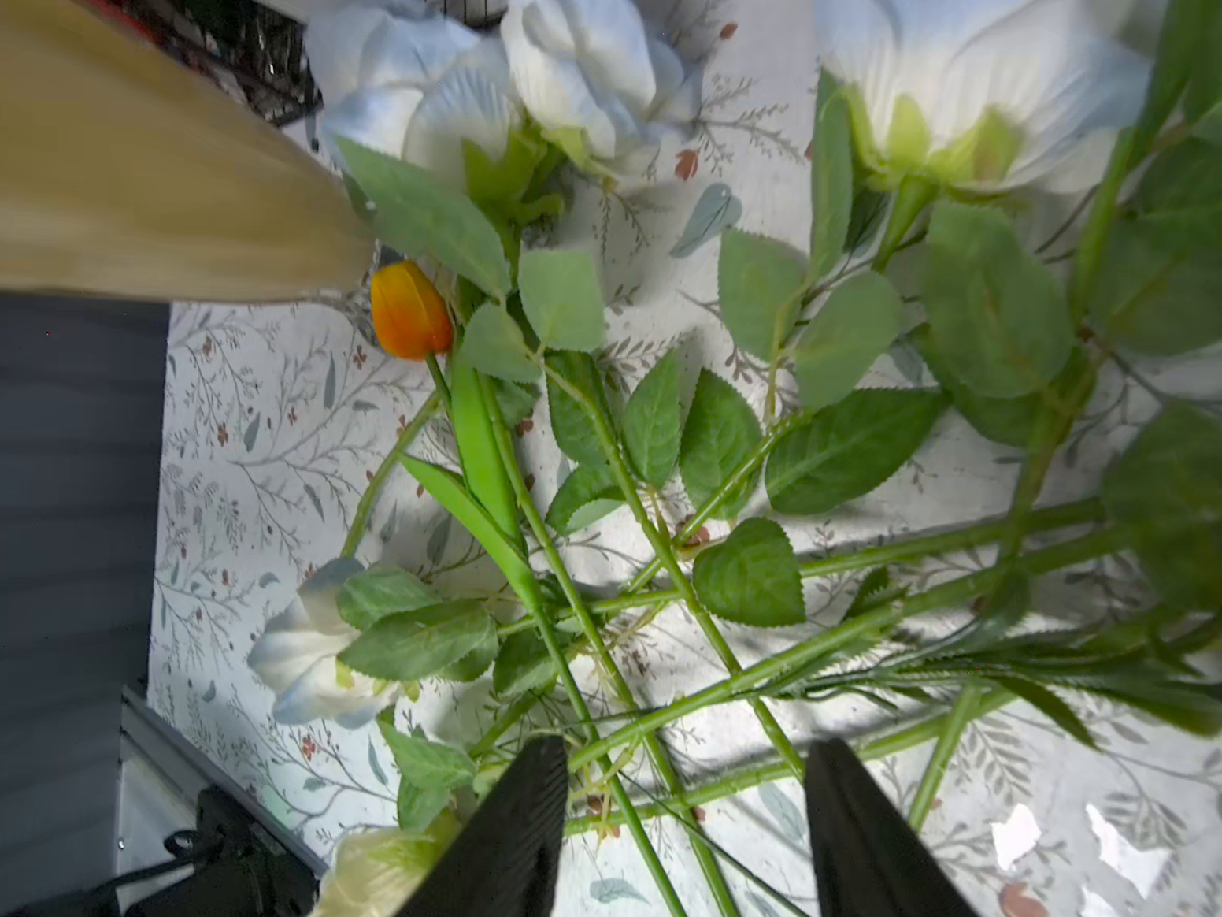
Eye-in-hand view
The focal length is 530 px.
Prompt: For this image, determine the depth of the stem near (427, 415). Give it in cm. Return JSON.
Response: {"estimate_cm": 28.4}

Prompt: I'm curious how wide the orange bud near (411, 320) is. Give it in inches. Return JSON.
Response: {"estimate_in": 1.3}

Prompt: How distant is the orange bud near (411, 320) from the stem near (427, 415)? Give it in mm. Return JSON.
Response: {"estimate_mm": 59}

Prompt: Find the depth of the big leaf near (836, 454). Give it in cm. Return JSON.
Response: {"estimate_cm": 16.5}

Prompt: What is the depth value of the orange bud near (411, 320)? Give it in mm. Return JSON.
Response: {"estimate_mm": 241}

